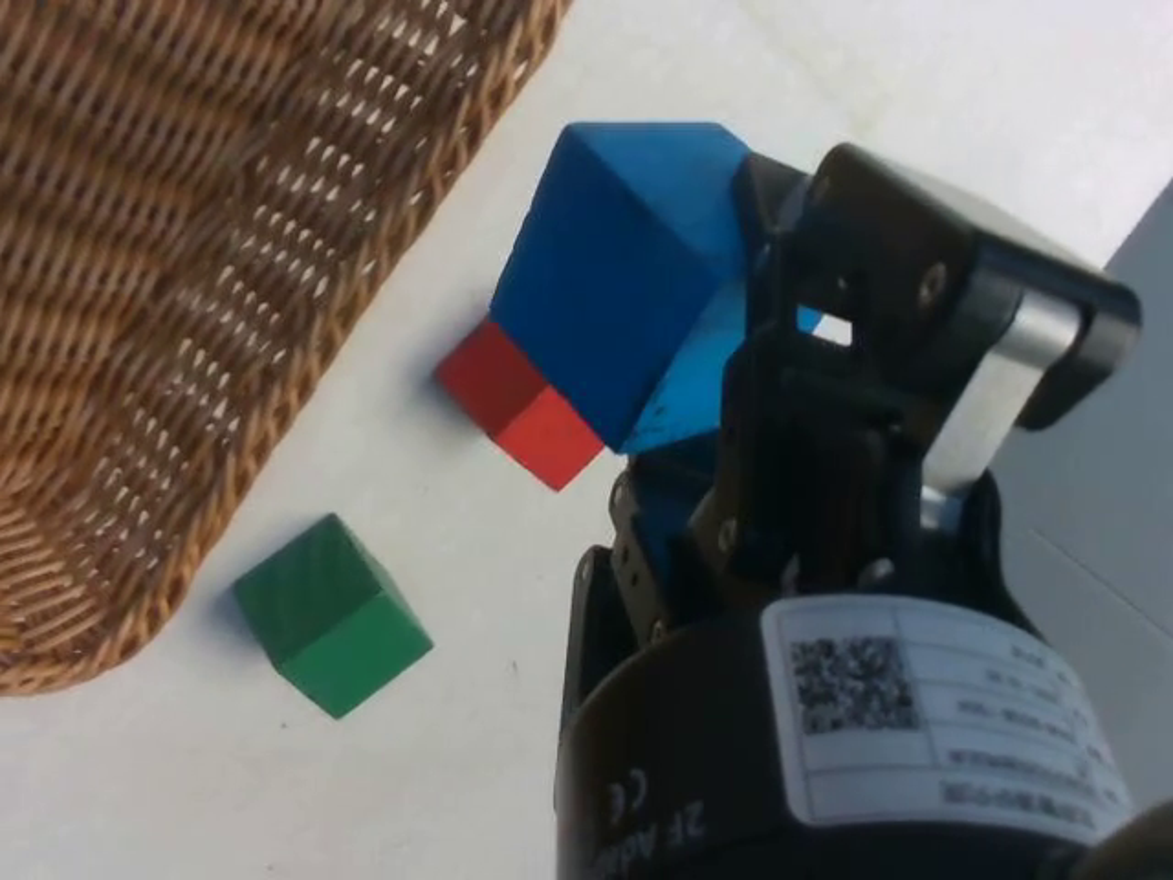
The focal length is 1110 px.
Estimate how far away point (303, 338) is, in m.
0.323
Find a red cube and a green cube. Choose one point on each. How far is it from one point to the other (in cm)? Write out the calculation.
Red cube: at (495, 384), depth ~ 41.7 cm
Green cube: at (327, 613), depth ~ 42.6 cm
Gap across the image ~ 10.9 cm
Depth gap = 42.6 - 41.7 = 0.9 cm
Distance = sqrt(gap across the image**2 + depth gap**2) = sqrt(10.9**2 + 0.9**2) = 10.9 cm
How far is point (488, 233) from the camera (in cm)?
41.2
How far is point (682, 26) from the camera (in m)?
0.404
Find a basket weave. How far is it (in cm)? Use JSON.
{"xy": [222, 165], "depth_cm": 33.0}
